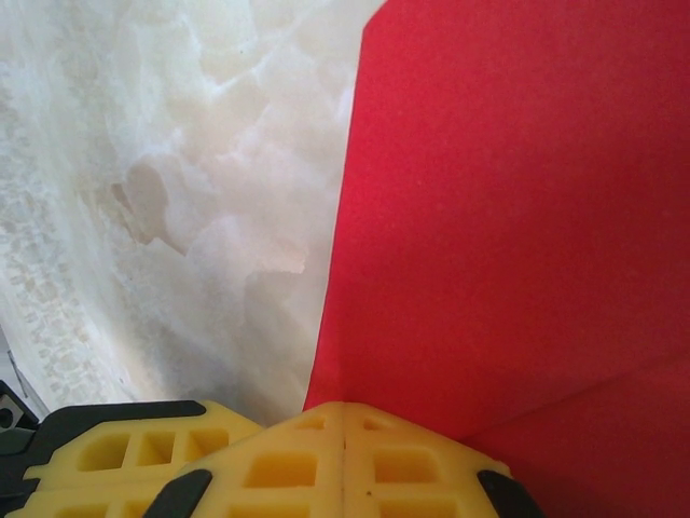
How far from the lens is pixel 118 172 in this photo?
135 millimetres

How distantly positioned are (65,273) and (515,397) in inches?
9.29

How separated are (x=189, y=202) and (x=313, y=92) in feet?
0.177

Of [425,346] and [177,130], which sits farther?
[177,130]

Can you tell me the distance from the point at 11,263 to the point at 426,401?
1.214 ft

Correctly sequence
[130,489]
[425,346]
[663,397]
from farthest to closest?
1. [130,489]
2. [425,346]
3. [663,397]

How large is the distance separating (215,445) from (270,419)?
0.051ft

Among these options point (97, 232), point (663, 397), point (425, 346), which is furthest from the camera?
point (97, 232)

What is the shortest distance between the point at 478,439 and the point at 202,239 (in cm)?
8.1

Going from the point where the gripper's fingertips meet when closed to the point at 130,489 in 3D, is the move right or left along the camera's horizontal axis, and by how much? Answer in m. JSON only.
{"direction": "left", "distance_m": 0.047}

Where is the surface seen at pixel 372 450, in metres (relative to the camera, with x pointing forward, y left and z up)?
(0.070, -0.004, -0.031)

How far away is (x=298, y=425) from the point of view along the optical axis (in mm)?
79

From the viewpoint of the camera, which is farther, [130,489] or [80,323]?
[80,323]

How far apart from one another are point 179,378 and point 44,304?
195 millimetres

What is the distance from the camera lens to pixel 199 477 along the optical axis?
0.062 meters

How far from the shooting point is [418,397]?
7.4 cm

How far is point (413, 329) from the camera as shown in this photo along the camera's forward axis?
7.0 cm

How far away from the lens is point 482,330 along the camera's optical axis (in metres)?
0.061

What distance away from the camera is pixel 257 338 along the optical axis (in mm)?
108

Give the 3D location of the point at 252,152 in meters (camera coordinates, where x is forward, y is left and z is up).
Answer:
(0.086, 0.019, 0.023)

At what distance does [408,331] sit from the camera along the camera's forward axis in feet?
0.232

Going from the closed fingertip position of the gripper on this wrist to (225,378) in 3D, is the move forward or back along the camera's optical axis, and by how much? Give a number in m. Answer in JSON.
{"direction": "forward", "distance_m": 0.035}

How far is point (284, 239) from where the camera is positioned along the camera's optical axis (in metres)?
0.088

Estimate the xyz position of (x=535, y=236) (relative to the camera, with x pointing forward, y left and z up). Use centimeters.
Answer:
(5.2, -2.4, 0.3)

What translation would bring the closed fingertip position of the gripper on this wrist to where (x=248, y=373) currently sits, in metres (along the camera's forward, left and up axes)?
(0.024, 0.027, 0.005)

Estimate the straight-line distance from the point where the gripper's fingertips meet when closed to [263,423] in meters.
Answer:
0.037

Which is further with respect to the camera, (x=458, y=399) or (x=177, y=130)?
(x=177, y=130)
